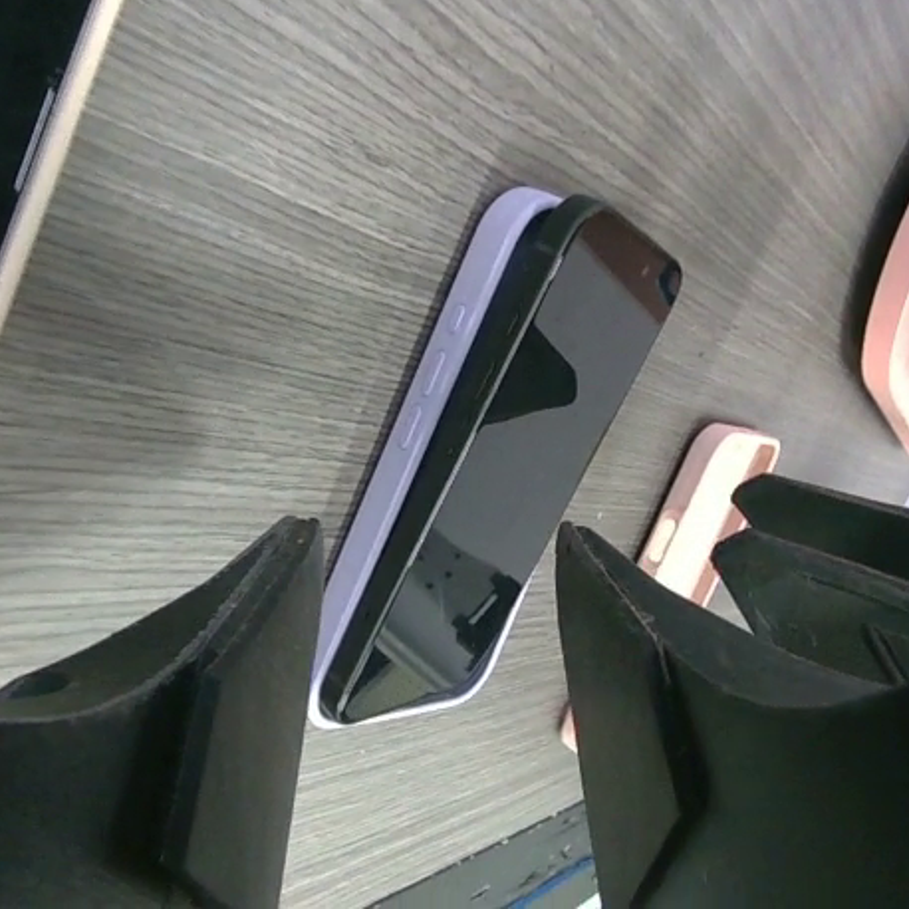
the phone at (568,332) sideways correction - 3.2 cm right
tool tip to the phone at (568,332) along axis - 6.3 cm
